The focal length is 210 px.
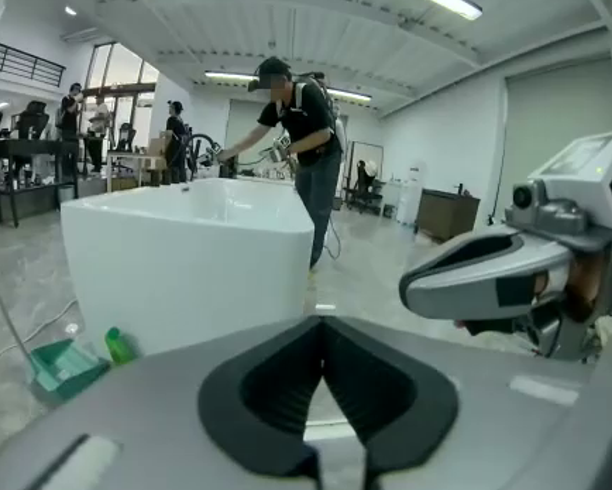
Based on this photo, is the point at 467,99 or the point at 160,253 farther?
the point at 467,99

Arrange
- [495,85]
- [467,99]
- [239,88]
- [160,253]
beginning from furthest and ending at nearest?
[239,88]
[467,99]
[495,85]
[160,253]

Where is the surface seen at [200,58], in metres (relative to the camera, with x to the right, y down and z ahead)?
(-2.030, -3.350, 2.869)

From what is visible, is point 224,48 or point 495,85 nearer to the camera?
point 495,85

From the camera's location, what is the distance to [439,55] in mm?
1977

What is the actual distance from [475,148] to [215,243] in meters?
3.328

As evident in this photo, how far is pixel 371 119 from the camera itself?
4190 millimetres

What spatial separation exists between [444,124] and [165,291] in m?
4.032

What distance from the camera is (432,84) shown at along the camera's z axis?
2671mm

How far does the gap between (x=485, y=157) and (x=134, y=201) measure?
3417 millimetres

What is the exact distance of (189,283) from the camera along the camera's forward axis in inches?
19.20

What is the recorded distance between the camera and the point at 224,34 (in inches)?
88.21

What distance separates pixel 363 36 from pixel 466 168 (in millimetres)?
2376

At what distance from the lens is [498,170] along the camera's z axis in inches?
78.21

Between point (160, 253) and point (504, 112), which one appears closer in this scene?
point (160, 253)

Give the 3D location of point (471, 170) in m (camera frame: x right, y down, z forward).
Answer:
(2.287, -0.988, 2.329)

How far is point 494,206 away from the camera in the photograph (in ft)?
7.044

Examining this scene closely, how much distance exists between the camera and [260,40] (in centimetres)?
240.3

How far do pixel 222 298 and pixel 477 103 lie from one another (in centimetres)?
367.2

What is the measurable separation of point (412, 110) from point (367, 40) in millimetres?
1980

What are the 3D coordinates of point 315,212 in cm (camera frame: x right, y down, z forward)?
(5.7, -20.7, 134.5)

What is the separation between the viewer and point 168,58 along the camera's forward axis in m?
2.791

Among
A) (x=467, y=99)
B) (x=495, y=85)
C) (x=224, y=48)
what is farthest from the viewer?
(x=224, y=48)
